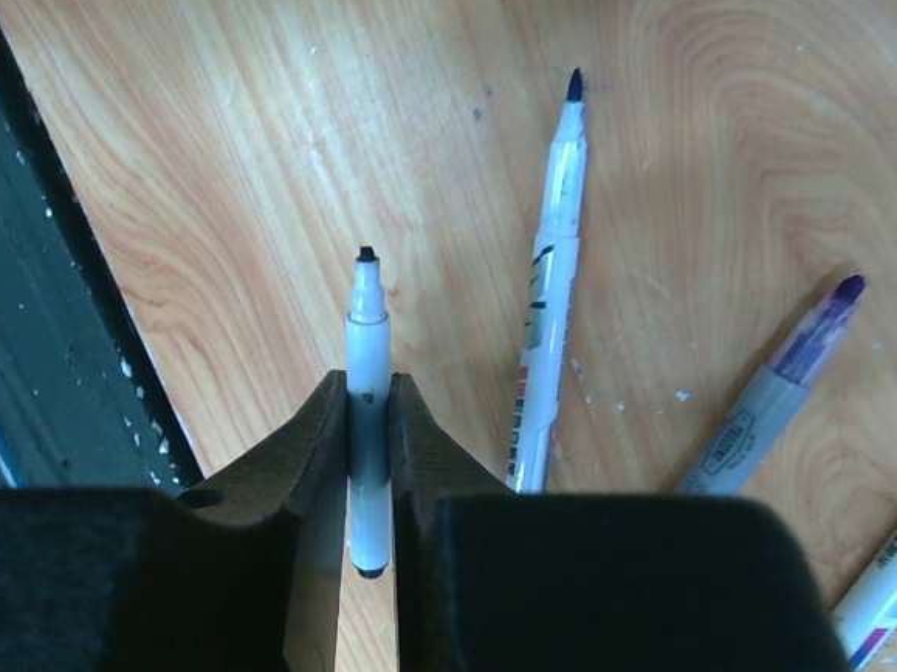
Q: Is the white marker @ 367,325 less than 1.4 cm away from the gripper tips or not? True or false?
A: False.
